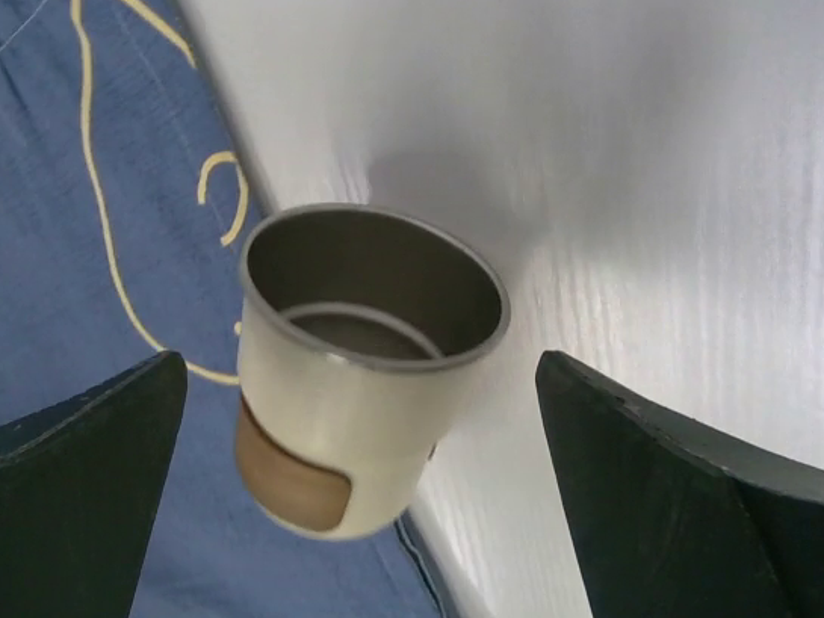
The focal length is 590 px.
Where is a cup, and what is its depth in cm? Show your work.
Position in the image: (372, 310)
Edge pixels: (366, 534), (377, 209)
Apparent size = sqrt((377 - 366)^2 + (534 - 209)^2) = 325 px
Actual size ≈ 9.2 cm
Depth = focal length * actual size / apparent size = 590 * 9.2 / 325 = 16.7 cm
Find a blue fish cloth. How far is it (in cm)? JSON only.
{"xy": [74, 212], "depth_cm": 26.9}
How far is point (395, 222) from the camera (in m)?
0.17
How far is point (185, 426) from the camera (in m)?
0.29
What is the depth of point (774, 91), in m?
0.14
